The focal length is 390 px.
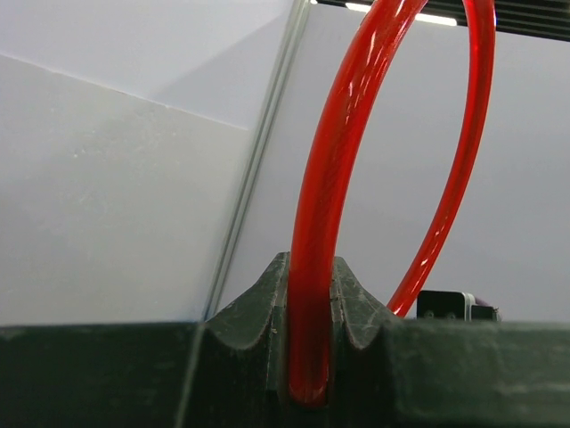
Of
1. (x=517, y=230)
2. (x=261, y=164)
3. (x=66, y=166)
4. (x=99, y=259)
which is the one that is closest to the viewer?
(x=66, y=166)

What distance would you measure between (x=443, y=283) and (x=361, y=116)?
2.531 feet

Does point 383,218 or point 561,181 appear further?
point 383,218

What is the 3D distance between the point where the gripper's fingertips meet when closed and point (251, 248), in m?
0.913

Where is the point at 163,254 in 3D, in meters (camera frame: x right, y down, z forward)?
(-0.278, 0.093, 0.909)

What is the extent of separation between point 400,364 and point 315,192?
69 mm

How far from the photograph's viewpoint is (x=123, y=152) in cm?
73.6

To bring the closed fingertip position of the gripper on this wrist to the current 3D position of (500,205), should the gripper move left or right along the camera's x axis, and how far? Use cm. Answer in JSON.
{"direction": "right", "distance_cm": 41.7}

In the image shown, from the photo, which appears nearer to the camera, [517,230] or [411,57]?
[517,230]

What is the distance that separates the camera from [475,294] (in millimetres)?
751

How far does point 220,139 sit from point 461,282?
0.623 metres

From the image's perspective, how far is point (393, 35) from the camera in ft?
0.327

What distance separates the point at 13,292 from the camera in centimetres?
66.6

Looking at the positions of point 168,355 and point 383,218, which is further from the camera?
point 383,218

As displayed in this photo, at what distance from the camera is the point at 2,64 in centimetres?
54.8

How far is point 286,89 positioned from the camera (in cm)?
98.4

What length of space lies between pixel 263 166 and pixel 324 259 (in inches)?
36.82

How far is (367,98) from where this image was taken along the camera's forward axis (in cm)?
10.0

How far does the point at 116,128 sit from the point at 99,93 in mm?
68

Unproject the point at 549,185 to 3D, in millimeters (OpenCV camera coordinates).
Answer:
(497, -54, 680)

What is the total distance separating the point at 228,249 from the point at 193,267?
0.364 feet

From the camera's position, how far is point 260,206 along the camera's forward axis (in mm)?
1034

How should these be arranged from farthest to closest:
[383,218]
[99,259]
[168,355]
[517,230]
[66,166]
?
[383,218], [99,259], [517,230], [66,166], [168,355]

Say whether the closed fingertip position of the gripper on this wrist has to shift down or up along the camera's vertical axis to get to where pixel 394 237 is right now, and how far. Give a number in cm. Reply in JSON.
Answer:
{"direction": "down", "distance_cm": 3.4}

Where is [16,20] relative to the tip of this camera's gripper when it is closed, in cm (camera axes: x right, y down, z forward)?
(-36.9, -28.0, 39.5)

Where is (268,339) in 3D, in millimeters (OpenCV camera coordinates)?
(-3, 24, 74)

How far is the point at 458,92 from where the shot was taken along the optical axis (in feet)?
2.513
